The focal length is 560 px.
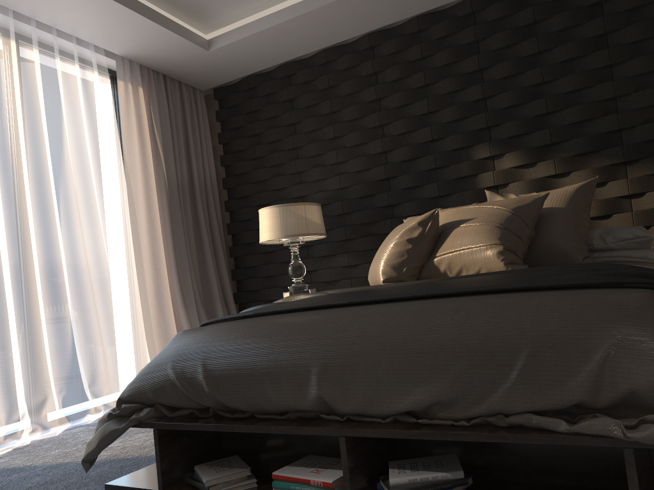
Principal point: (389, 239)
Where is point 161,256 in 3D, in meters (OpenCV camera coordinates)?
(-1.67, 0.13, 4.13)

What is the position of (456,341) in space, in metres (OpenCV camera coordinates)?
(0.19, 0.28, 1.54)

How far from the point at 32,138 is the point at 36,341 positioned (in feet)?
3.99

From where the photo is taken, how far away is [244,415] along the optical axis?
189 centimetres

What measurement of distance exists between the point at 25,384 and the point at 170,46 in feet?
7.92

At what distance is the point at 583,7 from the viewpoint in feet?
11.4

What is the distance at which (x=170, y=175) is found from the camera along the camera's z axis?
4.39 m

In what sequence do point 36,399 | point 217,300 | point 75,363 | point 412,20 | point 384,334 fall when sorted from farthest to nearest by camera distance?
point 217,300 > point 412,20 > point 75,363 > point 36,399 > point 384,334

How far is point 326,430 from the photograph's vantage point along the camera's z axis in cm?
165

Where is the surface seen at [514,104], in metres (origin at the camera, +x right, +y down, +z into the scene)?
(0.82, -0.88, 3.64)

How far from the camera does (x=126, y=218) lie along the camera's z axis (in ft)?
13.1

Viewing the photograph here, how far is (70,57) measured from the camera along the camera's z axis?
12.1 feet

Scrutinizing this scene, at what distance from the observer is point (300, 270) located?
151 inches

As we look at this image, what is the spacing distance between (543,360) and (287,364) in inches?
31.8

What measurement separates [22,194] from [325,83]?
2186 millimetres

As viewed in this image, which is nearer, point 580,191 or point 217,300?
point 580,191

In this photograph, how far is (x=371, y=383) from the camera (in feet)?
5.35

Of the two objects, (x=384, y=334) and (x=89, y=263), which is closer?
(x=384, y=334)

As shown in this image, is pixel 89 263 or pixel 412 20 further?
pixel 412 20

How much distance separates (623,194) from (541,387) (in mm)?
2280

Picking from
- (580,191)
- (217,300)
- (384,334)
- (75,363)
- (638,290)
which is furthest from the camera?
(217,300)

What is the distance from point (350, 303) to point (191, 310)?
274 cm

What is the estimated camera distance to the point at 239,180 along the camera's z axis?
482 cm
